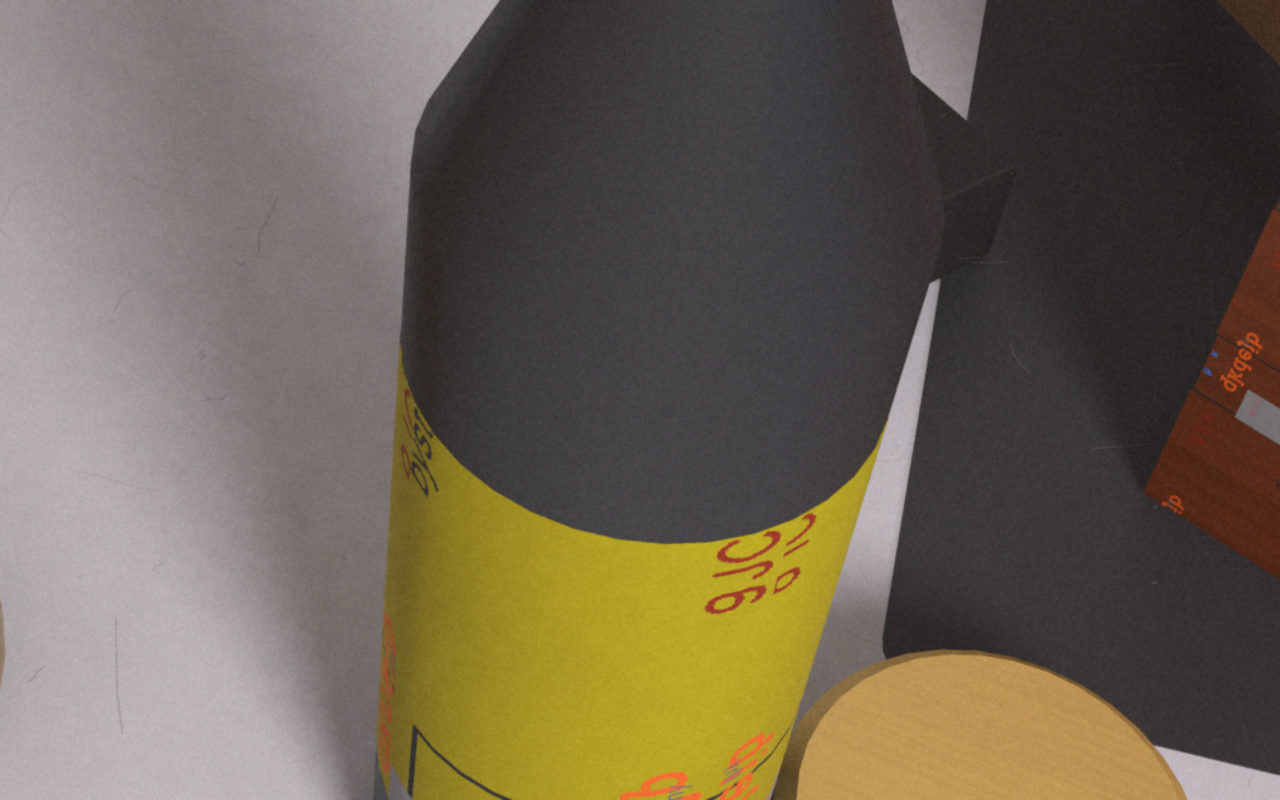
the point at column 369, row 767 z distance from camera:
46 centimetres
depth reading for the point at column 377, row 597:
49 centimetres
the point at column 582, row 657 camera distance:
34 centimetres
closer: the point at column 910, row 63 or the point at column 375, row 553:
the point at column 375, row 553
